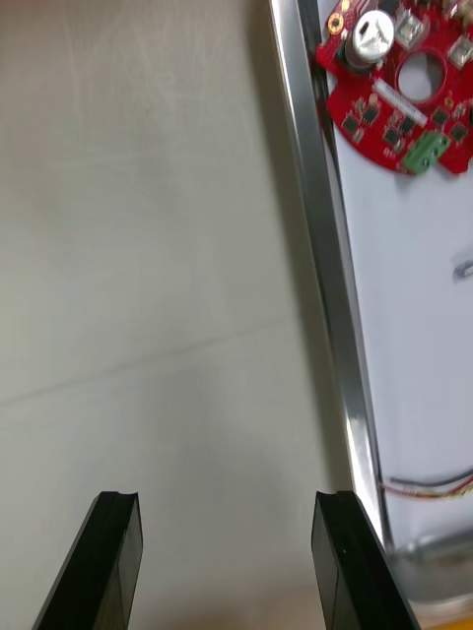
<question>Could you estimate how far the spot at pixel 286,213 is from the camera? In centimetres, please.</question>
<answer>18.3 cm</answer>
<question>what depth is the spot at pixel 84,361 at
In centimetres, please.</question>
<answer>19.1 cm</answer>
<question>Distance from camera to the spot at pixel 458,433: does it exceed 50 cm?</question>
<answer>no</answer>
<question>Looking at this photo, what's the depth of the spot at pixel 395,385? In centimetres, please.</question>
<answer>20.9 cm</answer>
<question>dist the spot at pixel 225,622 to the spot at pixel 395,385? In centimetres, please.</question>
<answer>17.9 cm</answer>
